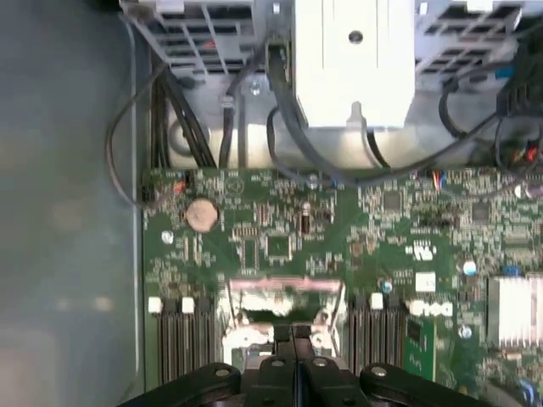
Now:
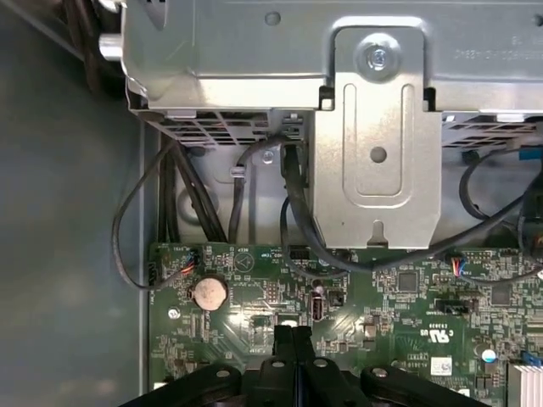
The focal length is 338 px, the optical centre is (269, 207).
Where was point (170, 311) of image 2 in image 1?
[164, 235]
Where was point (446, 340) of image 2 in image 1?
[430, 257]
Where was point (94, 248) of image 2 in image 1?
[88, 147]
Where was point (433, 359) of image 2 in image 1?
[417, 275]
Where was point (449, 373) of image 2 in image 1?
[433, 289]
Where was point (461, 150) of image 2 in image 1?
[441, 78]
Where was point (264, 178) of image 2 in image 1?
[252, 110]
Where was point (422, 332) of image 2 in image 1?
[406, 250]
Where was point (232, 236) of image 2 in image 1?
[222, 163]
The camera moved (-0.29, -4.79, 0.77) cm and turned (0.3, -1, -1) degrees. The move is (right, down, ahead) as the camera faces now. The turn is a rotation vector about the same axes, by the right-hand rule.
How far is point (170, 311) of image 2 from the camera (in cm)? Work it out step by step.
Match in image 1: (164, 235)
Lens distortion: small
Without the rotation = (164, 235) rotated by (-0.3, 1, 1) degrees = (170, 235)
Parallax in y = 235 - 311 = -76 px
Pixels from centre = 235 - 207 = 28 px
Depth = (focal length * move down - pixels from centre * move ahead) / parallax = (338 * (-4.79) - 28 * 0.77) / (-76) = (-1619.02 - 21.56) / (-76) = -1640.58 / (-76) = 21.6 cm
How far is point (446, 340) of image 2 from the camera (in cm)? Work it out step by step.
Match in image 1: (430, 257)
Lens distortion: small
Without the rotation = (430, 257) rotated by (-0.3, 1, 1) degrees = (437, 262)
Parallax in y = 262 - 340 = -78 px
Pixels from centre = 262 - 207 = 55 px
Depth = (focal length * move down - pixels from centre * move ahead) / parallax = (338 * (-4.79) - 55 * 0.77) / (-78) = (-1619.02 - 42.35) / (-78) = -1661.37 / (-78) = 21.3 cm
